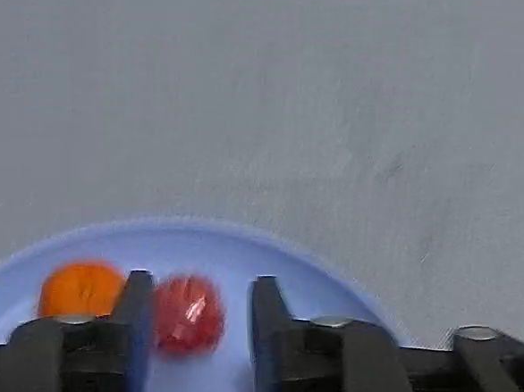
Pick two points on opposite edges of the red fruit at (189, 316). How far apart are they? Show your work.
Real size: about 3.2 cm
Edge pixels: (189, 274), (189, 356)
Size in pixels = 356 - 274 = 82 px
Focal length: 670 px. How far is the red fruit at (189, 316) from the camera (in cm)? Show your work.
Depth = focal length * real size / size in pixels = 670 * 3.2 / 82 = 26.1 cm
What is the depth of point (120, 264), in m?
0.27
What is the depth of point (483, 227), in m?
0.29
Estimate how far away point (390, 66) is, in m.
0.38
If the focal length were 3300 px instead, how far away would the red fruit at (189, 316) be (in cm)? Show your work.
Depth = focal length * real size / size in pixels = 3300 * 3.2 / 82 = 128.8 cm
